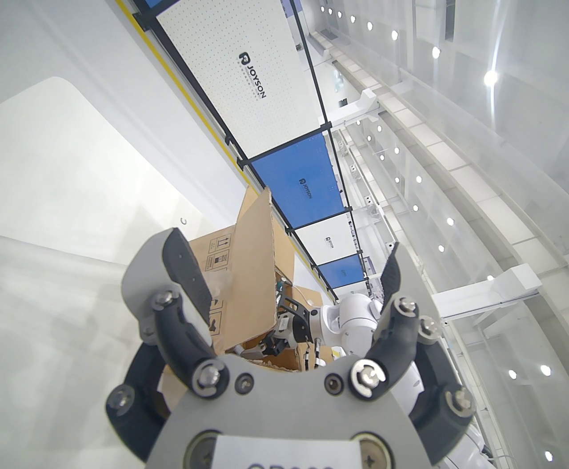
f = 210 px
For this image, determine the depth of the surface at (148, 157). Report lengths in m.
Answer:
1.30 m
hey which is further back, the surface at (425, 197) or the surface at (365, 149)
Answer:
the surface at (365, 149)
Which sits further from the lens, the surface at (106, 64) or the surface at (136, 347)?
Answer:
the surface at (106, 64)
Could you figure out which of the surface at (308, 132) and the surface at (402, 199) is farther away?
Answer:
the surface at (402, 199)
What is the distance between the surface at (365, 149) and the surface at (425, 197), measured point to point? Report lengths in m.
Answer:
2.87 m
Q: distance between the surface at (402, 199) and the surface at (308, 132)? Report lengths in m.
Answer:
6.05 m
